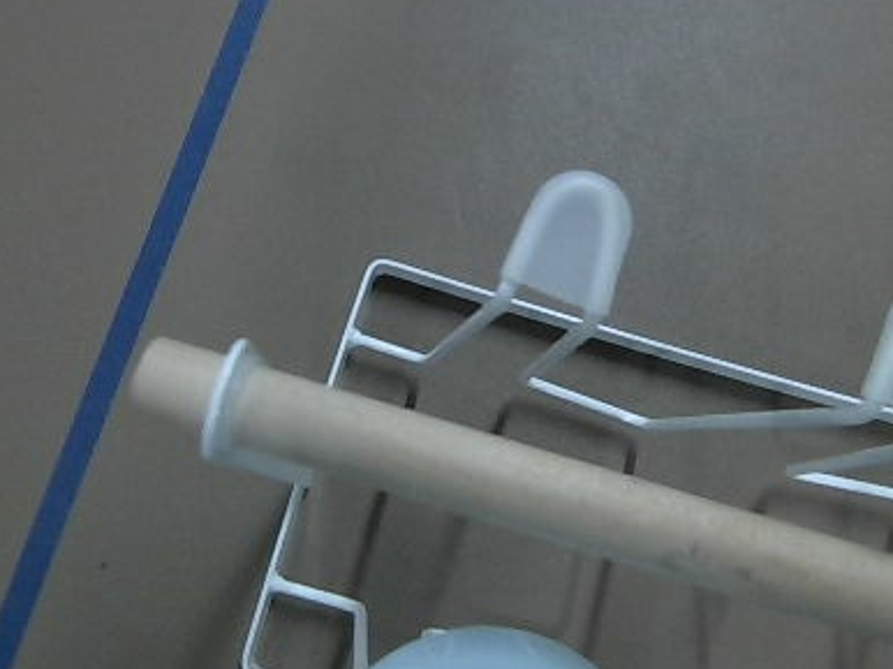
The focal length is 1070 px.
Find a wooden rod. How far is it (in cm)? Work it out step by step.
Pixel: (611, 515)
Edges: (699, 581), (722, 506)
Size in pixels = √((722 − 699)² + (581 − 506)²) = 78 px
Real size ≈ 1.2 cm
Depth = focal length × real size ÷ size in pixels = 1070 × 1.2 ÷ 78 = 16.5 cm
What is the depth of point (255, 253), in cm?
35.6
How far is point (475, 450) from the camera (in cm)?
17.2
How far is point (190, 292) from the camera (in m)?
0.353
